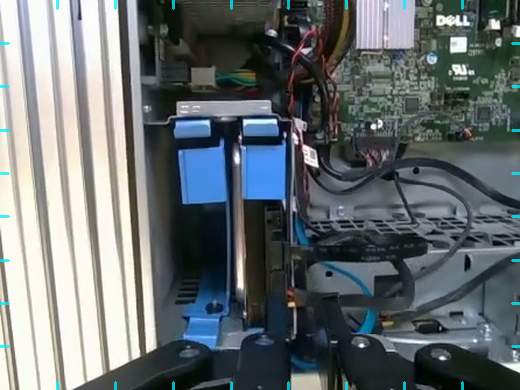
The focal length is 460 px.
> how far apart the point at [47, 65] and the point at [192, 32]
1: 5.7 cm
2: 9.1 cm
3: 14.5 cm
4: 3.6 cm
3
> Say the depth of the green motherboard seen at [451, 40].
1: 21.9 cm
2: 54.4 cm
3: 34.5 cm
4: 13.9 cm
3
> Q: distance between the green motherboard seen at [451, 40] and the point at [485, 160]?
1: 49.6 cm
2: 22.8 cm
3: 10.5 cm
3
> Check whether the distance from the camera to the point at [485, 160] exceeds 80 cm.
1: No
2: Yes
1
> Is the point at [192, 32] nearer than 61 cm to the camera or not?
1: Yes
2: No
1
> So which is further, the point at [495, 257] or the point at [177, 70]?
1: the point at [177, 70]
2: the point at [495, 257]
2
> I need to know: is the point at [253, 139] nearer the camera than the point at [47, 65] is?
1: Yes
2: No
1
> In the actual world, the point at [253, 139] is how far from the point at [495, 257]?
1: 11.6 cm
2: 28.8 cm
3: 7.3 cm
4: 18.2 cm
4
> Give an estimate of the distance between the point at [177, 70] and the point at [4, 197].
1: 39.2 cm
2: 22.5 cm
2
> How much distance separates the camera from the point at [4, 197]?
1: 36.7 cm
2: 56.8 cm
1
